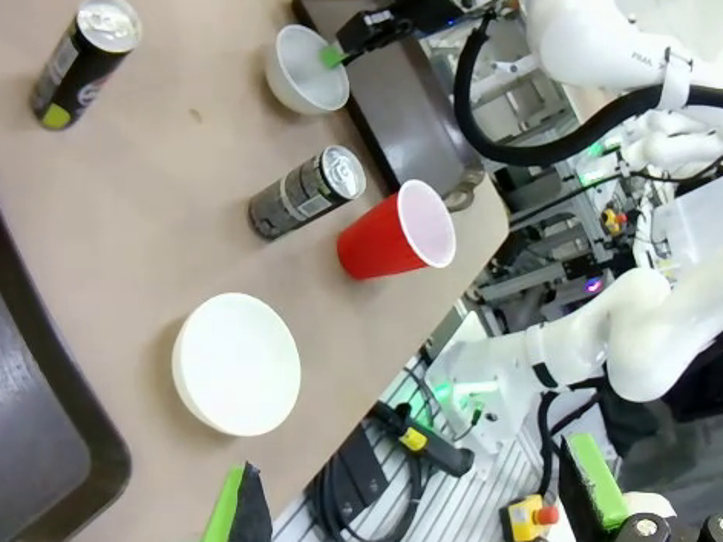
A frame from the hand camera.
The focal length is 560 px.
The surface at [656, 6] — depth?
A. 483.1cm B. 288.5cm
B.
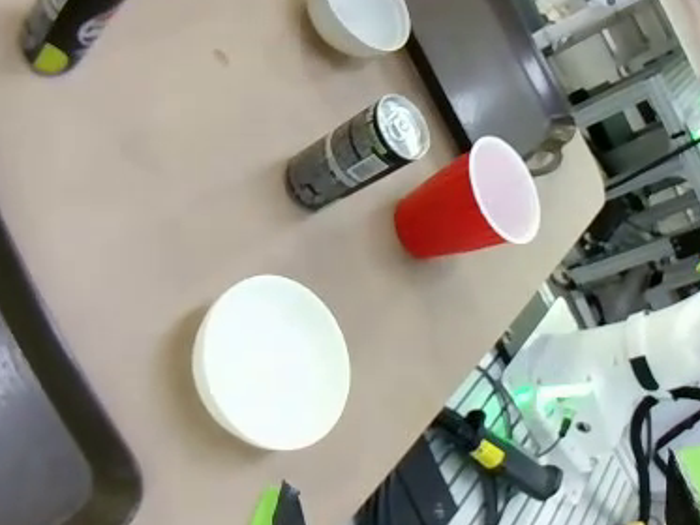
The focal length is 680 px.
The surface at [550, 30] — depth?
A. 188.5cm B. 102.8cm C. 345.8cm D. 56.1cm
A.
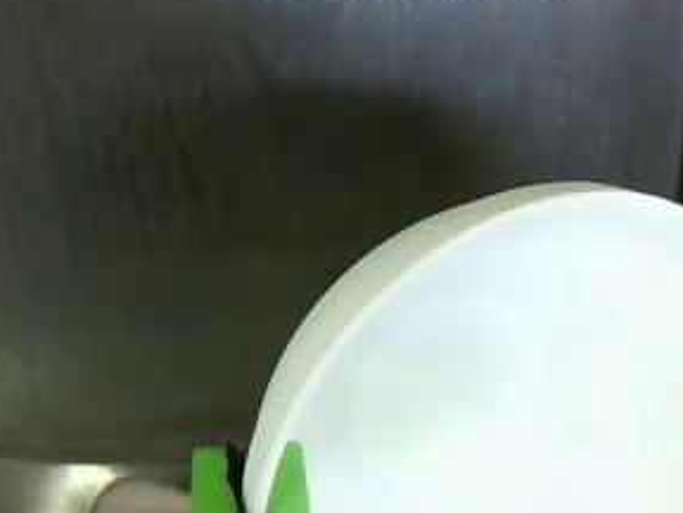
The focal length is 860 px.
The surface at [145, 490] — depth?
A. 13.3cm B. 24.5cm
B.
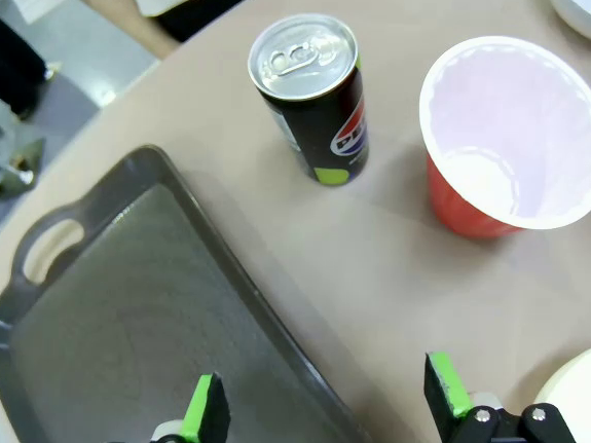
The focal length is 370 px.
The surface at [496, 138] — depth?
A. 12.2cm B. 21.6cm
B.
